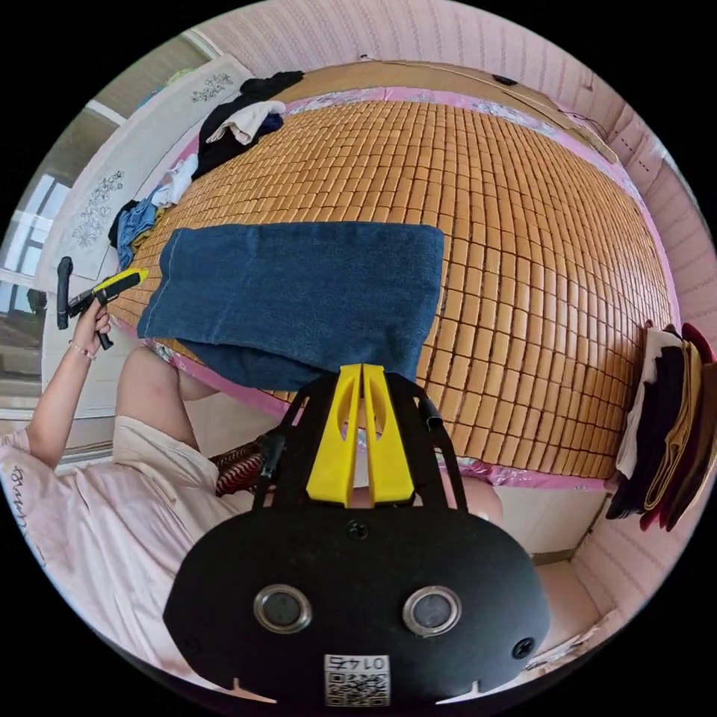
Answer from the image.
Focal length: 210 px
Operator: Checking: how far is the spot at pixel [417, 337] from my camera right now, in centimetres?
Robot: It's about 22.0 centimetres away.
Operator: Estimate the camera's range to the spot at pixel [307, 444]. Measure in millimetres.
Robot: Roughly 73 millimetres from the viewpoint.
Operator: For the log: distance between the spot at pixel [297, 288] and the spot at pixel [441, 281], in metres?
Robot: It comes to 0.186 metres.
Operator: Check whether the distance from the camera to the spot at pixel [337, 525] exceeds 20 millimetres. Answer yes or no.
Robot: yes
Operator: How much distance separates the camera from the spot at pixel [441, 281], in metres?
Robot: 0.223 metres or so.
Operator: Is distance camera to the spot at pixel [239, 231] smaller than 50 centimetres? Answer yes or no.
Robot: yes
